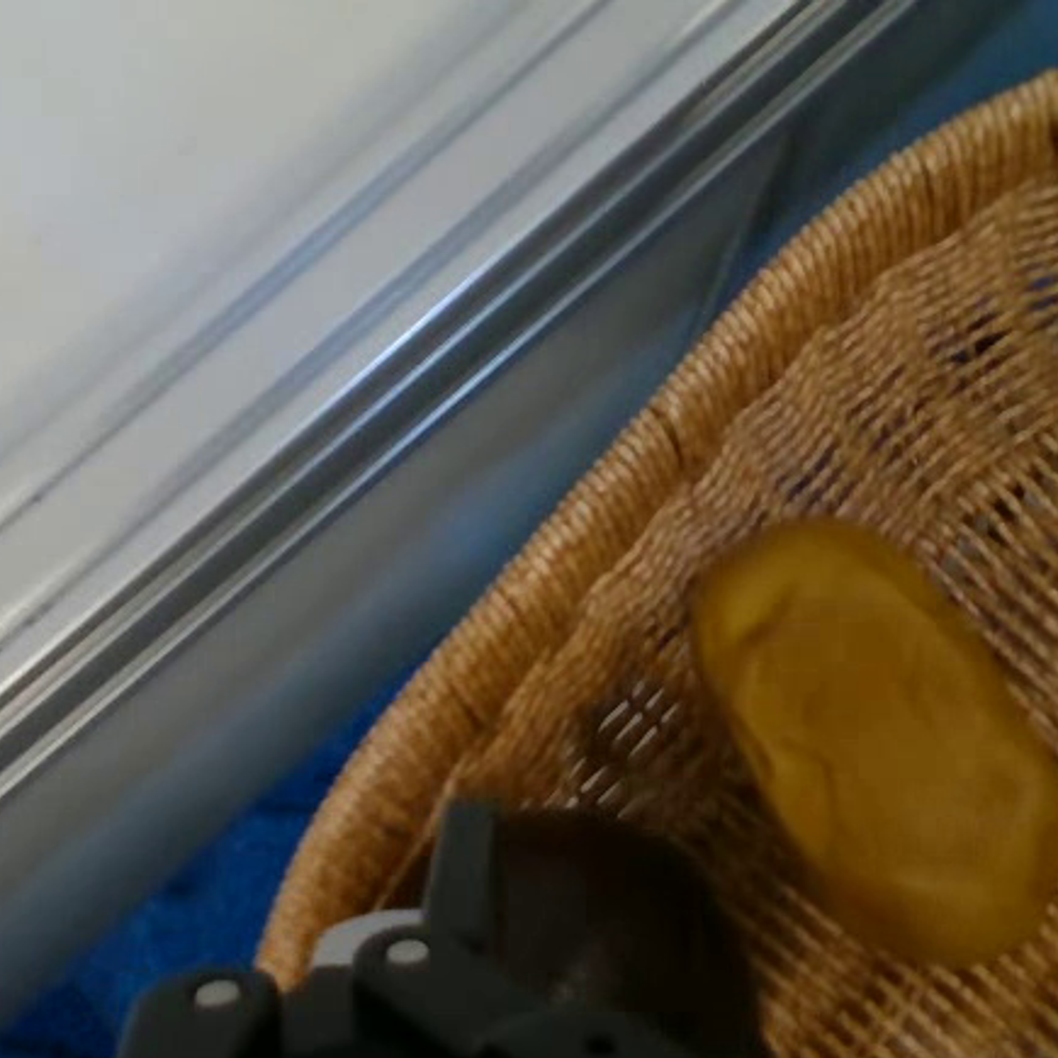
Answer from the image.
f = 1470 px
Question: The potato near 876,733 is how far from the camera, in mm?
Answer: 270 mm

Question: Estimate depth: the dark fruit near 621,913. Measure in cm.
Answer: 26.2 cm

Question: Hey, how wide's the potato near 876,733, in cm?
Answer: 5.0 cm

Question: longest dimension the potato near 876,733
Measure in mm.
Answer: 90 mm

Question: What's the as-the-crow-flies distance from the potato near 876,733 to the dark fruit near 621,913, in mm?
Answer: 57 mm

